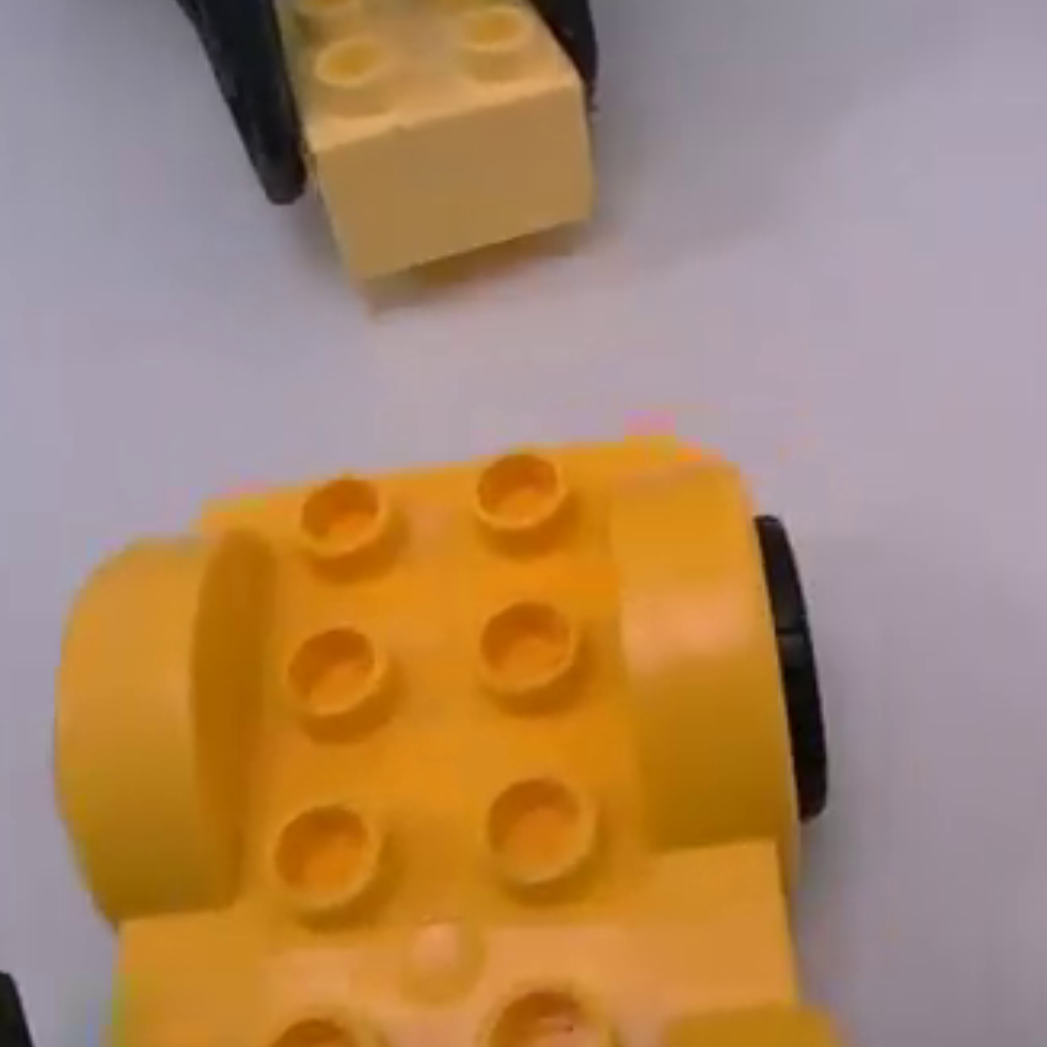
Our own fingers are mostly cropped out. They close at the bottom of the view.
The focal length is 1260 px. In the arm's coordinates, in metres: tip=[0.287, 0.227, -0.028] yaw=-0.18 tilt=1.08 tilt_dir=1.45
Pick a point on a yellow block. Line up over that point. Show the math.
Yellow block: pixel (443, 100)
Spot straight below the gripper: (637, 1038)
Gap right in the image ≈ -0.020 m
Gap up in the image ≈ 0.101 m
Image right, in the arm's axes = (cos(yaw), sin(yaw)) = (cos(-0.18), sin(-0.18)) = (0.984, -0.179)
Image up, in the arm's axes = (-sin(yaw), cos(yaw)) = (0.179, 0.984)
Move = gap right * image right + gap up * image up = -0.020 * (0.984, -0.179) + 0.101 * (0.179, 0.984) = (-0.002, 0.103) m
Target = tip + move = (0.287, 0.227) + (-0.002, 0.103) = (0.285, 0.330) m
Distance to move = sqrt((-0.002)^2 + 0.103^2) = 0.103 m
Lined up before the move (within 0.02 m)? 0.103 >= 0.02, so no
